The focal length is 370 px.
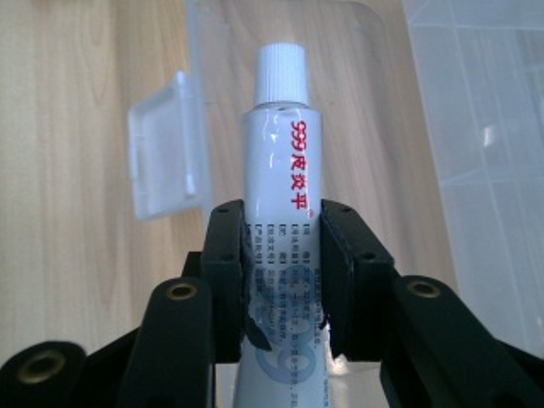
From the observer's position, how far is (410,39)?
34.0 centimetres

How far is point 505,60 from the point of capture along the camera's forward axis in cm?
36.2

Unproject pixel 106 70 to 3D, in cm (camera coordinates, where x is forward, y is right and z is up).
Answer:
(26.7, -12.3, 9.9)

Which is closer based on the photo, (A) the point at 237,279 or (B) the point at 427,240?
(A) the point at 237,279

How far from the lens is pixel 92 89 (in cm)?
26.3

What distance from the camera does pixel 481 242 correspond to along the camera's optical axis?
0.319 m

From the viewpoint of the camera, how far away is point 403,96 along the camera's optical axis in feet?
1.070

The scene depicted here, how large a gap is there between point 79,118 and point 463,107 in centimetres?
32.1

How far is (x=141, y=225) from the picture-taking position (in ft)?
0.833

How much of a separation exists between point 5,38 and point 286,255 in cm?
28.9

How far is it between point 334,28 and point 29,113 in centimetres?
25.1

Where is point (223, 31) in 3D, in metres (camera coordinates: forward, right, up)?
(0.296, -0.039, 0.139)

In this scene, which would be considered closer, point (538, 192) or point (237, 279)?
point (237, 279)

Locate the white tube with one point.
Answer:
[283, 170]

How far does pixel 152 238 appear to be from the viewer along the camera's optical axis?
254mm

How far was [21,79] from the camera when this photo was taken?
0.251m

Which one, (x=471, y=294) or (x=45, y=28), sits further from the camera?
(x=471, y=294)

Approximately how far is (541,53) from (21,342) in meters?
0.506
